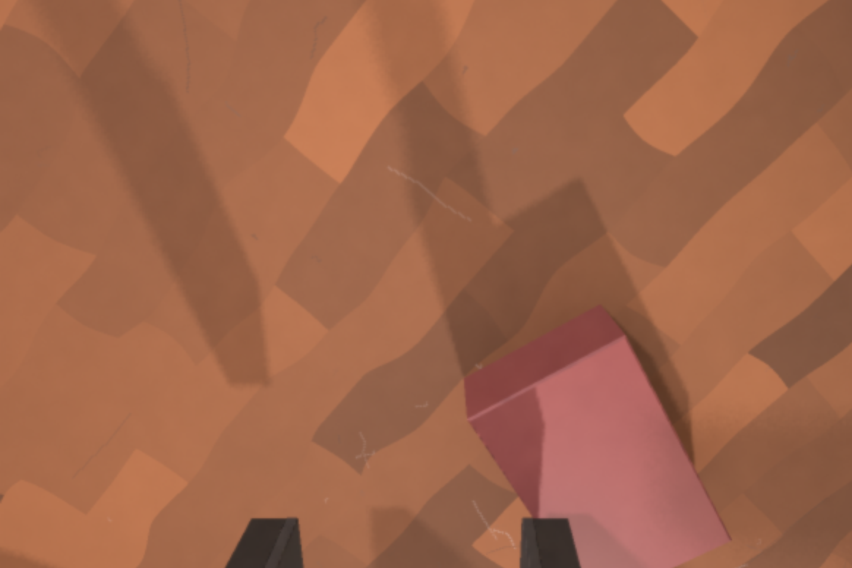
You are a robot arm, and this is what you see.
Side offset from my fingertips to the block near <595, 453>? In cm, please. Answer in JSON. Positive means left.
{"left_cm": -3.6}
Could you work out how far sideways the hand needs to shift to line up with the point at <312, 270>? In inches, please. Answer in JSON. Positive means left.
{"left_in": 0.8}
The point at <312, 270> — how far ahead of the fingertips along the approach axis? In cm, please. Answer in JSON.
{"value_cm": 2.6}
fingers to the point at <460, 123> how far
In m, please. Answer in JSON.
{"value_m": 0.086}
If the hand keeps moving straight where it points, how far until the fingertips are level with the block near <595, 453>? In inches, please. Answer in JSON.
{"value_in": 0.4}
